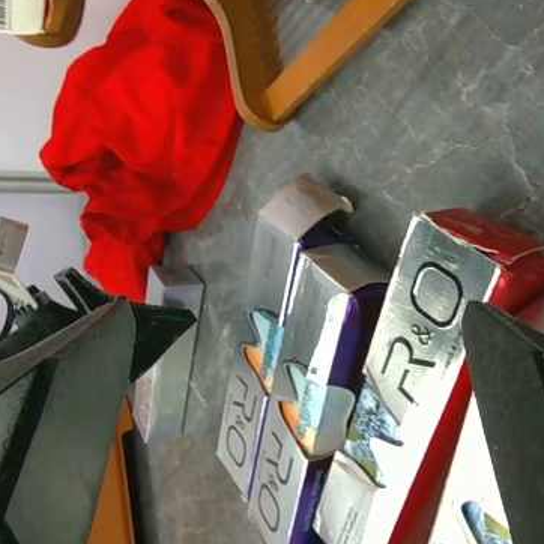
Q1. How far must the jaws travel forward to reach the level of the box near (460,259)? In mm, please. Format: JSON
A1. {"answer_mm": 60}

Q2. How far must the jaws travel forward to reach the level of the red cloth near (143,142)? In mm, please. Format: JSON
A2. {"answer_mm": 316}

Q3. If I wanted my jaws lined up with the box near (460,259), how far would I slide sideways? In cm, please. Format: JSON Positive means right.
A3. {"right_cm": 6.3}

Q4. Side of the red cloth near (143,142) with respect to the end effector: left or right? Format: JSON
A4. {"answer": "left"}

